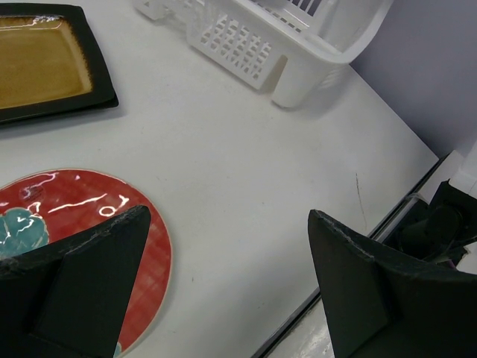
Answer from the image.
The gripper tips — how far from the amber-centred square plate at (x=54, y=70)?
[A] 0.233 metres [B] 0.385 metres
B
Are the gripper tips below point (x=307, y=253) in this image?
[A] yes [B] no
B
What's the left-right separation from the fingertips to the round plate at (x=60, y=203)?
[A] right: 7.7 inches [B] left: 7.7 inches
B
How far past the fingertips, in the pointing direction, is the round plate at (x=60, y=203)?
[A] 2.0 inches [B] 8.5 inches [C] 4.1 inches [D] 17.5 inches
C
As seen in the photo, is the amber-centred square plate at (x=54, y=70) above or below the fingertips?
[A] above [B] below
A
